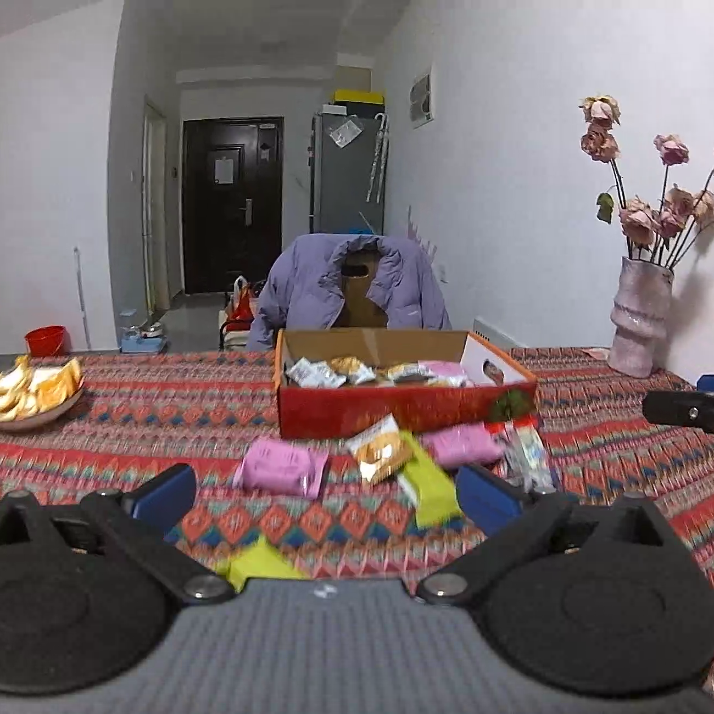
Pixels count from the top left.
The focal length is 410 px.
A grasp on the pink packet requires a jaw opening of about three inches.
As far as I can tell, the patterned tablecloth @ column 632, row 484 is fourteen inches from the camera.
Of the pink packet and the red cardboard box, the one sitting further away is the red cardboard box.
